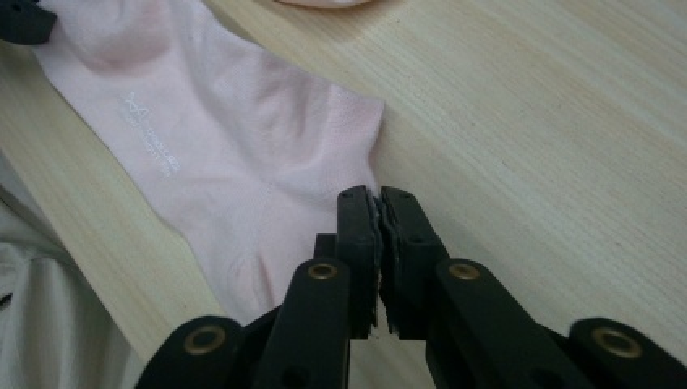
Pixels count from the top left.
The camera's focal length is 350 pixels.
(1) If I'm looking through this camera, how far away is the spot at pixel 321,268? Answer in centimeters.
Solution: 7.1
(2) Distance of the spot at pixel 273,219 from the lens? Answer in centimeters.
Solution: 11.1
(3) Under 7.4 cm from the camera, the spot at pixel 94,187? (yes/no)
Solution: no
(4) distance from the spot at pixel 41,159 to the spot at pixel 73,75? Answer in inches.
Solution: 1.6
